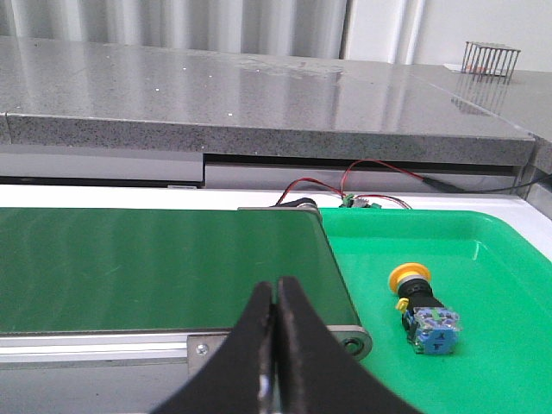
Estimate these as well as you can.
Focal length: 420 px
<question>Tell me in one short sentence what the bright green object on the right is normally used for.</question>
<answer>It is normally used for holding or sorting small items.</answer>
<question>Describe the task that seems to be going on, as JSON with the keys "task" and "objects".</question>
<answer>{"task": "handling or sorting small parts", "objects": ["small part with a yellow-orange ring and a blue end", "green tray"]}</answer>
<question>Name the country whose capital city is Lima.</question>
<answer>Peru</answer>
<question>the bright green plastic tray at 500,259 further than 0.7m from cam</question>
<answer>Nope</answer>
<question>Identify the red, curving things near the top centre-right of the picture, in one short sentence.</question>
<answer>They are thin red wires or cables.</answer>
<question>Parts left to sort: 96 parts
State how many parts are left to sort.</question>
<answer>96 parts</answer>
